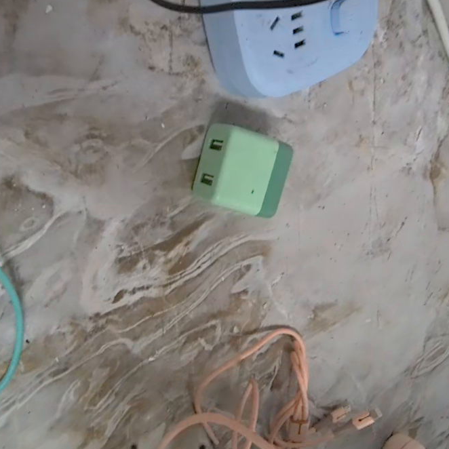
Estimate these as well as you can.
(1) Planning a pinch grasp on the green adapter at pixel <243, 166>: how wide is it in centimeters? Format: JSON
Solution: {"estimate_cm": 5.0}
